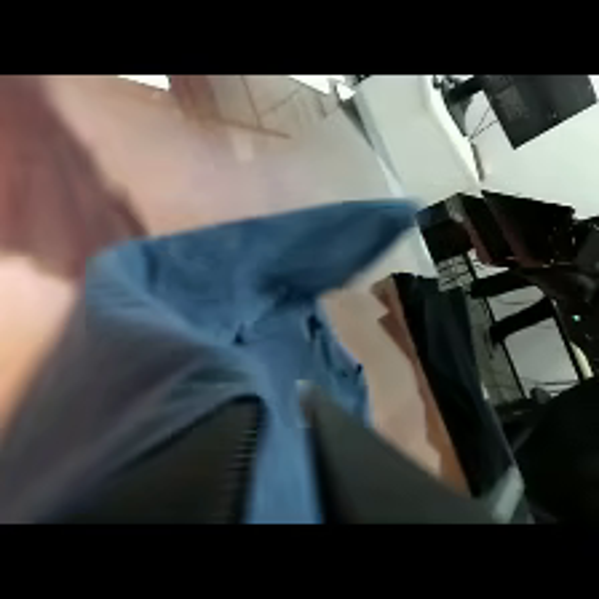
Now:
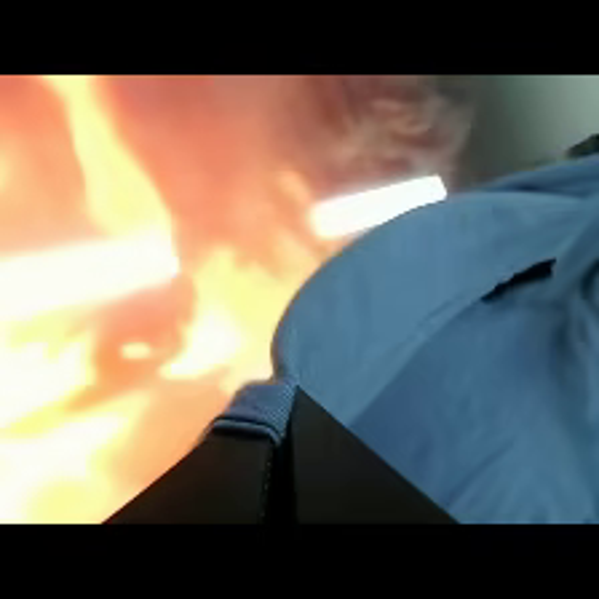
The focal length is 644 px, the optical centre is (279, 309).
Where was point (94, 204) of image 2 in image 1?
out of view
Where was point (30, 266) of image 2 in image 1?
out of view
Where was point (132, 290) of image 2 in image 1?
out of view
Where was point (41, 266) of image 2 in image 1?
out of view
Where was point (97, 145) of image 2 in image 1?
out of view
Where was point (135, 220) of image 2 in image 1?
out of view
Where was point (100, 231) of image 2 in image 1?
out of view
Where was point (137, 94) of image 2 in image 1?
out of view
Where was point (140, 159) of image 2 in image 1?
out of view
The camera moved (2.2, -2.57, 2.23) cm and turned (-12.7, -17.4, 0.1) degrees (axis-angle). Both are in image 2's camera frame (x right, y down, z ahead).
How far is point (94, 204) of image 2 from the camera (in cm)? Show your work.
In image 1: out of view, so can't triangulate
Estimated depth ~ 34.7 cm
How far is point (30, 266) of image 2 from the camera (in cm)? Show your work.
In image 1: out of view, so can't triangulate
Estimated depth ~ 31.9 cm
